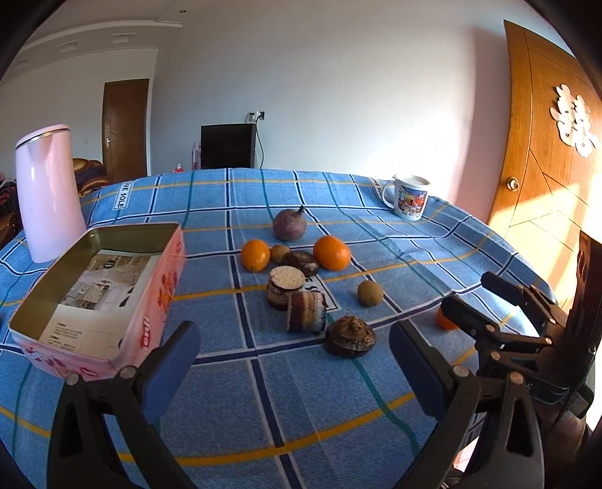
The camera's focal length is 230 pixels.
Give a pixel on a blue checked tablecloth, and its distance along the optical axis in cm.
(339, 414), 12.7 centimeters

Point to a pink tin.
(113, 301)

